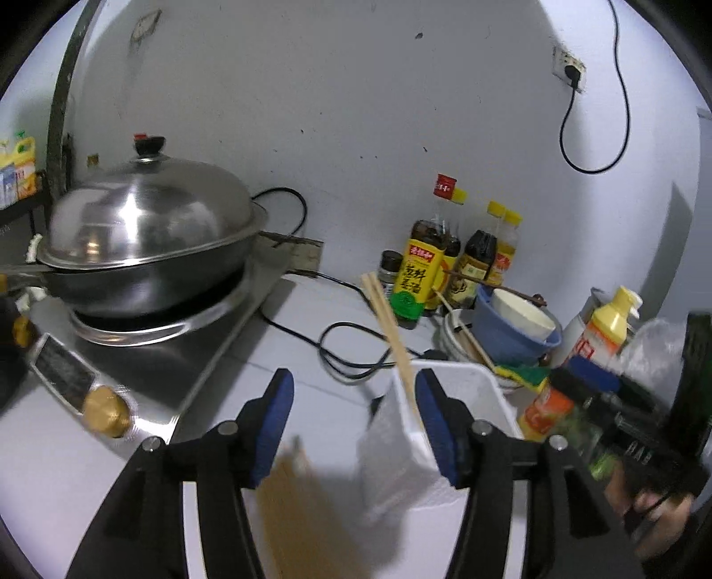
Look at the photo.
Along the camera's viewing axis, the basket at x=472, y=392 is 24 centimetres out.
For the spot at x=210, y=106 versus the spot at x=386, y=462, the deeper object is the spot at x=210, y=106.
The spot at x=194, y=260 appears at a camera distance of 20 centimetres.
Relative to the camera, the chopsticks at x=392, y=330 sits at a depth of 21 centimetres.
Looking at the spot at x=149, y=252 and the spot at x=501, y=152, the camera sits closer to the spot at x=149, y=252.
